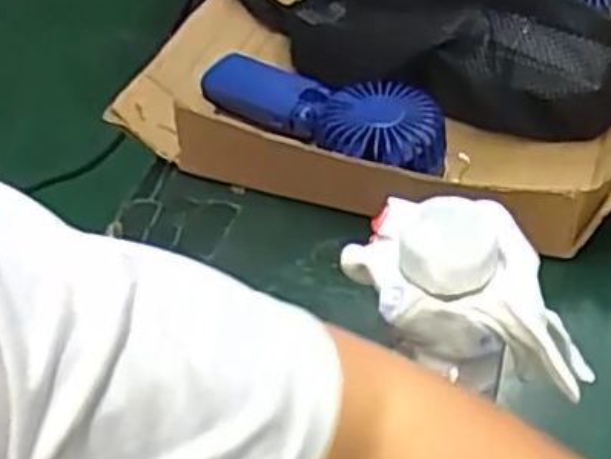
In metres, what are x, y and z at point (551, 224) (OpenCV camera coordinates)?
(0.152, -0.003, 0.526)

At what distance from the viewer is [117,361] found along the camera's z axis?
0.26m

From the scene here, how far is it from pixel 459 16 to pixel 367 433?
368 millimetres

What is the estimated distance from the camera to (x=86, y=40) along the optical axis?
1.94 m

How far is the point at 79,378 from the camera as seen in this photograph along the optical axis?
25.9cm

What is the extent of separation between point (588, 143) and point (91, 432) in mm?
453

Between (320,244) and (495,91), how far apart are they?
0.521ft

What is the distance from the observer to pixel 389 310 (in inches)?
14.67

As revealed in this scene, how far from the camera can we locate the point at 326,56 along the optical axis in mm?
665

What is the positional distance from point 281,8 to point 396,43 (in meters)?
0.12

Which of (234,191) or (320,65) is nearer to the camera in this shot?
(234,191)

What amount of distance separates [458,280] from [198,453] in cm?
14.0

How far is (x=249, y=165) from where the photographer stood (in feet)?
1.91

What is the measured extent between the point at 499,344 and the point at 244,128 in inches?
10.01

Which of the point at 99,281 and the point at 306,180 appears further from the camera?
the point at 306,180

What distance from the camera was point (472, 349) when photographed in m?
0.37

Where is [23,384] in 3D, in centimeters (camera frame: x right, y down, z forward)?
(-7.1, 4.0, 24.1)

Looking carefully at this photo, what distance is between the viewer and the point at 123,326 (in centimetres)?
26.6

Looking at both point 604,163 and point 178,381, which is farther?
point 604,163

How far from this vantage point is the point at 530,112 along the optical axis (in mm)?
593

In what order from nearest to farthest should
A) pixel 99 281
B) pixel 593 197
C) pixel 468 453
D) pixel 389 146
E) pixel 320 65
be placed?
pixel 99 281
pixel 468 453
pixel 593 197
pixel 389 146
pixel 320 65

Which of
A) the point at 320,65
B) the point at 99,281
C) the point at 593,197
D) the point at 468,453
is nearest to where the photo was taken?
the point at 99,281

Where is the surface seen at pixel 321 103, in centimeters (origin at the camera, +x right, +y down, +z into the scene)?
(1.3, -8.6, 60.7)
